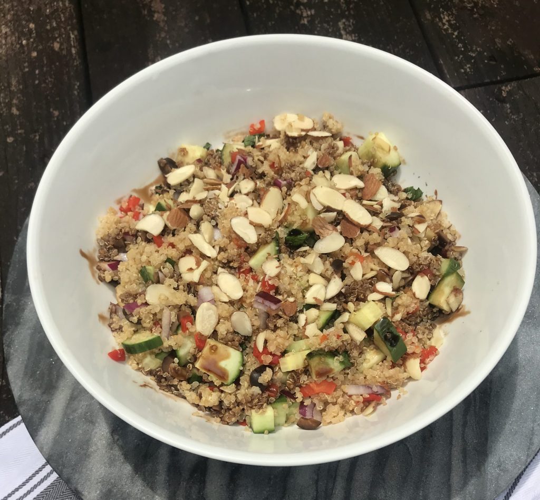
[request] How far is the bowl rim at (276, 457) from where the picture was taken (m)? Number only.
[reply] 0.325
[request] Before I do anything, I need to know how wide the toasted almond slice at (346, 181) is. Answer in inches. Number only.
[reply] 0.3
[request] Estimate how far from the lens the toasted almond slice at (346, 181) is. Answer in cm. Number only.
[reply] 39.1
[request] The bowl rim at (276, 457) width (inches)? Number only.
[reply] 9.9
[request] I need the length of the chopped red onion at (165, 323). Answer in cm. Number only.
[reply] 1.6
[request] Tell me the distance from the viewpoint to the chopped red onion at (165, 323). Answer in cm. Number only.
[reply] 36.5
